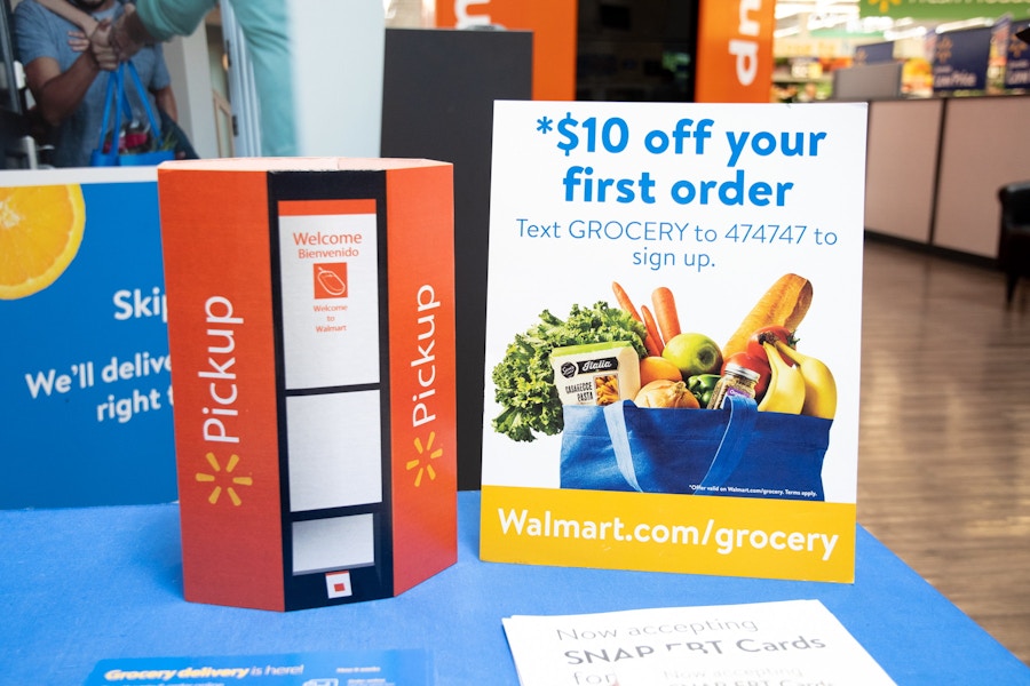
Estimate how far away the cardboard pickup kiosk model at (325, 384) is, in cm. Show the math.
Edge pixels: (302, 158), (316, 608)
Real span ≈ 36.7 cm
Span in pixels = √((316 - 302)² + (608 - 158)²) = 450 px
Focal length ≈ 850 px
Depth = focal length · real span / span in pixels = 850 · 36.7 / 450 = 69.3 cm
